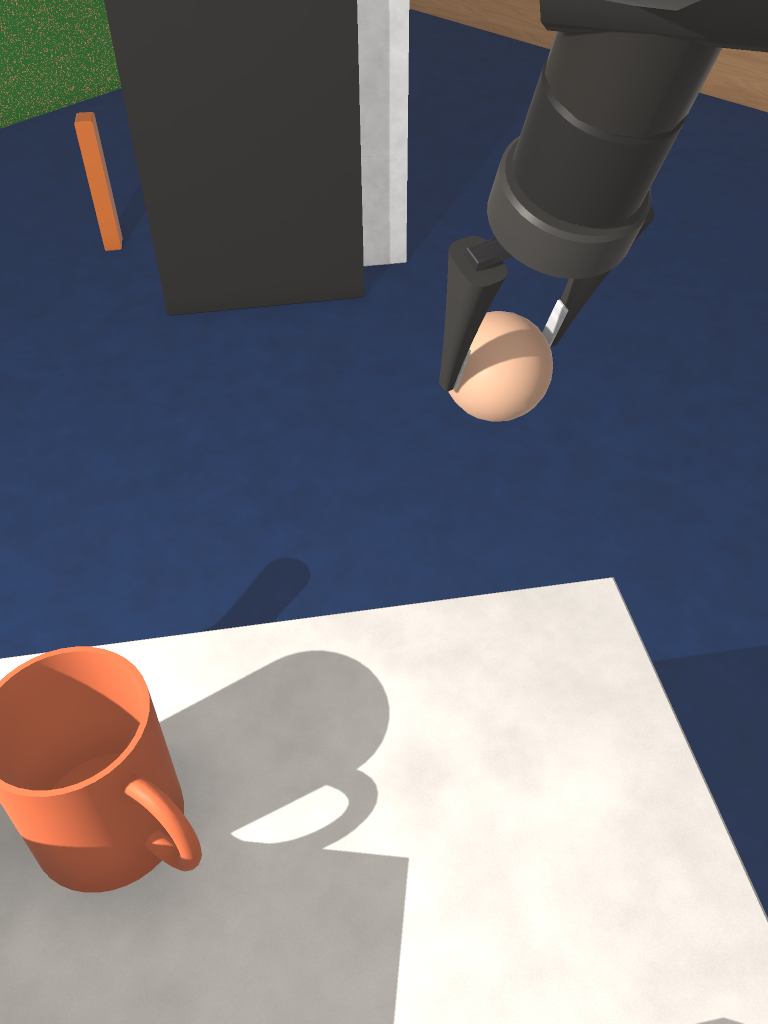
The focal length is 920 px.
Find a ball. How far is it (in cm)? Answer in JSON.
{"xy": [505, 369], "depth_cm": 52.8}
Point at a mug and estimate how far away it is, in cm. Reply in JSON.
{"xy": [70, 744], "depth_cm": 50.1}
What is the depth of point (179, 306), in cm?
220.0
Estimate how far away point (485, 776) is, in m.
0.51
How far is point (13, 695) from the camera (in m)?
0.45
